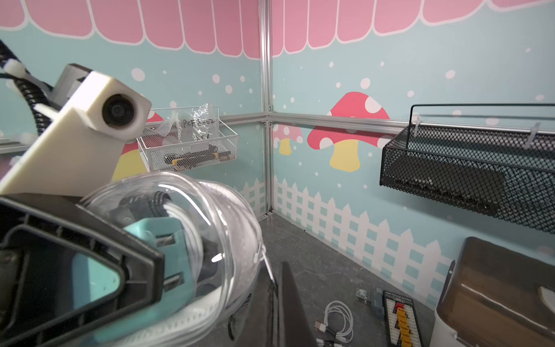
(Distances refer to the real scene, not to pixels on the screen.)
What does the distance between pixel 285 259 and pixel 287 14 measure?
80.0cm

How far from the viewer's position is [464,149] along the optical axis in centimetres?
41.6

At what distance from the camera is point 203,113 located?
618 mm

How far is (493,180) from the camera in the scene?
33.8 centimetres

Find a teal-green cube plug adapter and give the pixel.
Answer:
[156, 232]

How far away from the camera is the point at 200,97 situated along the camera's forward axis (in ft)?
2.15

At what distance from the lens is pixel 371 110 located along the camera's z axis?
1.847 ft

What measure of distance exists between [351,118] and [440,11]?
0.880ft

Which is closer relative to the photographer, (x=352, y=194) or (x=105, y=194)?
(x=105, y=194)

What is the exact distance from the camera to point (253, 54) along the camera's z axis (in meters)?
0.75

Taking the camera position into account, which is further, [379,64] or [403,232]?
[403,232]

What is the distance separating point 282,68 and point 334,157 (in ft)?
1.27

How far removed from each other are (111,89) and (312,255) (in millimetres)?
692

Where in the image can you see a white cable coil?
[338, 317]

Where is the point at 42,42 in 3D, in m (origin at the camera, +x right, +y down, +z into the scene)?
(-0.507, -0.263, 0.400)

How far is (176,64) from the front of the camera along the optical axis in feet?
1.92

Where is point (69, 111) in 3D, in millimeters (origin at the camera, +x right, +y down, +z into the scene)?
(-117, -32, 105)

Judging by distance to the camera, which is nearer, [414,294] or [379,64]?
[379,64]

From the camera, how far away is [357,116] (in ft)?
1.96
